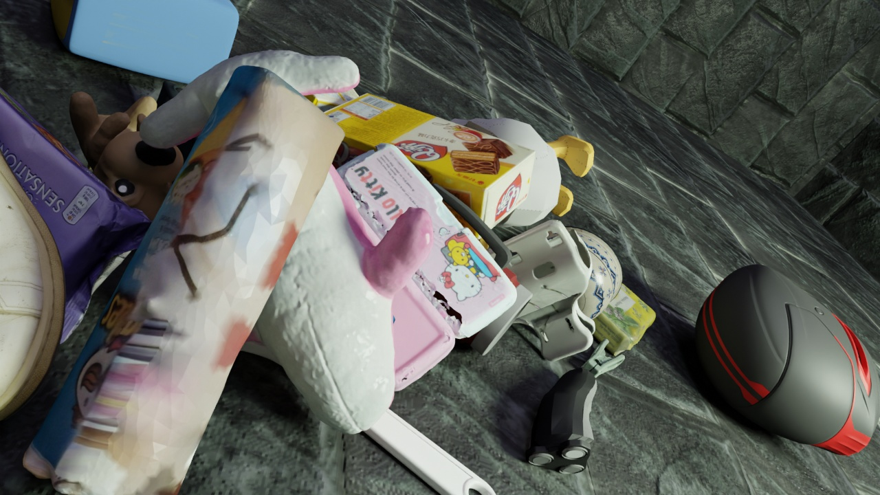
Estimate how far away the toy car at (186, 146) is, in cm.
59.9
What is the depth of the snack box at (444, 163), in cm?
69.2
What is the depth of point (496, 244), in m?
0.575
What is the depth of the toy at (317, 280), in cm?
45.1
